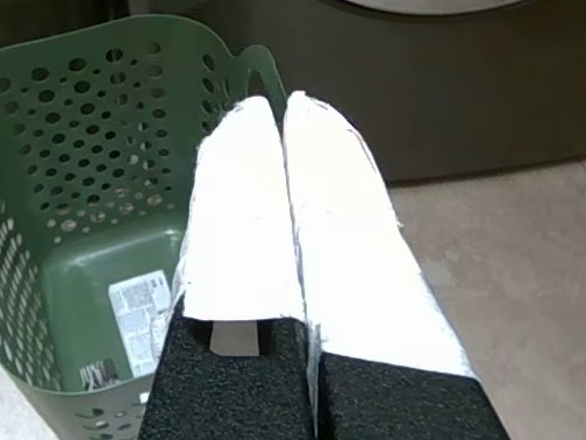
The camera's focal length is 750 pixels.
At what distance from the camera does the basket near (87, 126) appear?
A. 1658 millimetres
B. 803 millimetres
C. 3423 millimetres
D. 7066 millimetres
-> B.
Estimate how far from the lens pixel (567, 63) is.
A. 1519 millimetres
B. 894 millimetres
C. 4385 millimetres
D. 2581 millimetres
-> B.
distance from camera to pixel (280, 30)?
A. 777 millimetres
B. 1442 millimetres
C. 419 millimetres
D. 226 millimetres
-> A.
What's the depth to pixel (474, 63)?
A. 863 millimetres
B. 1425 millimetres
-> A.
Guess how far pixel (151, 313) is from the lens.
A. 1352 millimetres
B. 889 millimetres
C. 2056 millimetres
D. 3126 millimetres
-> B.
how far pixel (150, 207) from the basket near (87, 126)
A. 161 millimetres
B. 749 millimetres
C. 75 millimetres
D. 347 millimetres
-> A.
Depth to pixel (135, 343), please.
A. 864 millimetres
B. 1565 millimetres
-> A.
